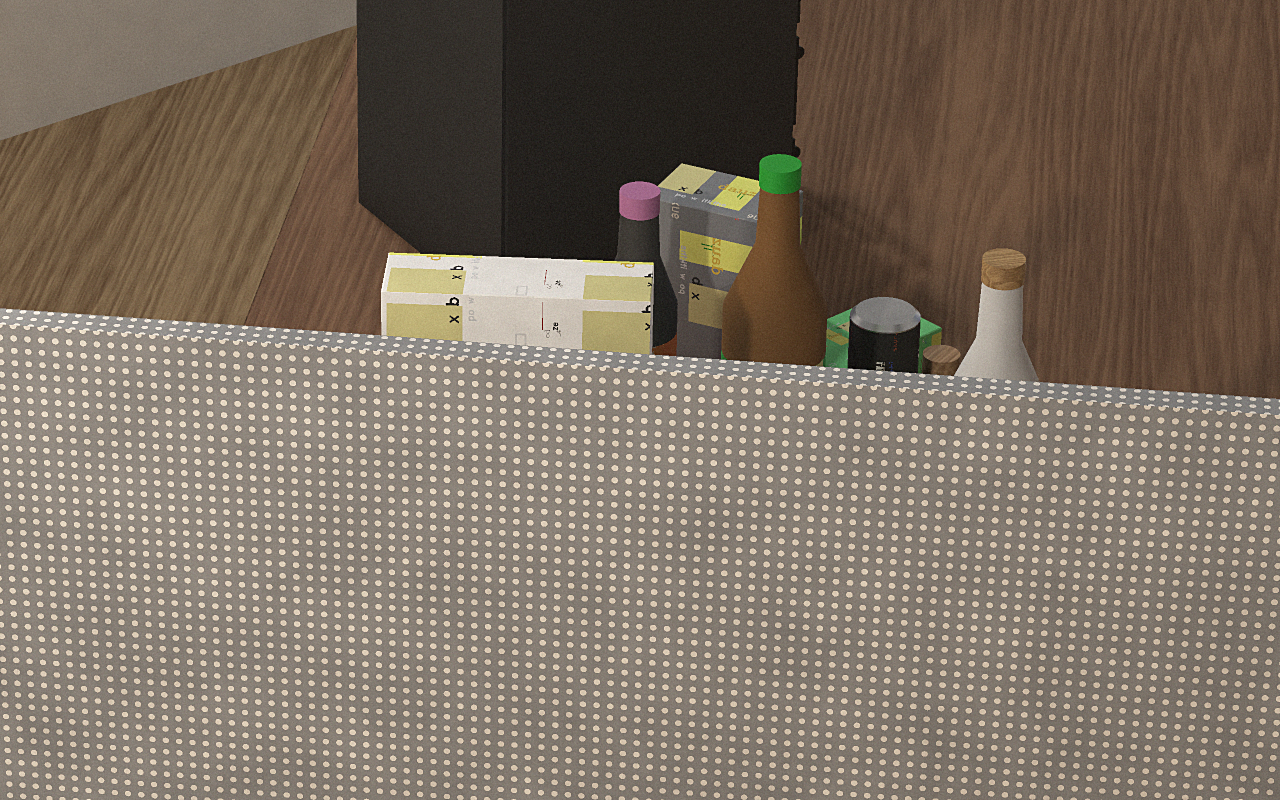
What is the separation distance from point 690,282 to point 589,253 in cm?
20.4

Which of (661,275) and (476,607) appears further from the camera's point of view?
(661,275)

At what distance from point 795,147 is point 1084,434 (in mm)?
1158

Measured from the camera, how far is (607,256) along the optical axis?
3.878m

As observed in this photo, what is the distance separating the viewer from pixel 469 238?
152.20 inches

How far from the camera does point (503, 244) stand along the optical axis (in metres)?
3.821

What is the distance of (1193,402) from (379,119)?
123.2cm

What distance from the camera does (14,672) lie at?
3053mm

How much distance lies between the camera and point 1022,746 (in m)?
2.996

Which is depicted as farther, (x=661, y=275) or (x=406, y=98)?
(x=406, y=98)

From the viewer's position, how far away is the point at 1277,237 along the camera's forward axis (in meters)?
4.005

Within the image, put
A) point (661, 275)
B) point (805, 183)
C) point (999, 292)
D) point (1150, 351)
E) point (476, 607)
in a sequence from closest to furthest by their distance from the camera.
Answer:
point (476, 607)
point (999, 292)
point (661, 275)
point (1150, 351)
point (805, 183)

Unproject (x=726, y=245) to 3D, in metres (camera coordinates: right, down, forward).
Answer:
(0.066, -0.117, 3.652)

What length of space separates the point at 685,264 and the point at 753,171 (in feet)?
0.871

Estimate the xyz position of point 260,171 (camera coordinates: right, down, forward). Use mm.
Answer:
(-464, -279, 5874)

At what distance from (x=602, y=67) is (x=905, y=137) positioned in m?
0.449

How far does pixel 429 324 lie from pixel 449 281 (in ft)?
0.107

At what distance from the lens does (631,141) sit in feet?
12.598

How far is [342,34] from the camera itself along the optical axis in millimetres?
6226

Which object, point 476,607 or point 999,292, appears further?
point 999,292

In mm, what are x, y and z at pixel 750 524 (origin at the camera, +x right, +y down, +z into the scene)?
(68, 76, 2940)

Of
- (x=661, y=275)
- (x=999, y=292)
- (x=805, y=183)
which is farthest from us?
(x=805, y=183)

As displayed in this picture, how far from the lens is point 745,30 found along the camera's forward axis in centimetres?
385.3
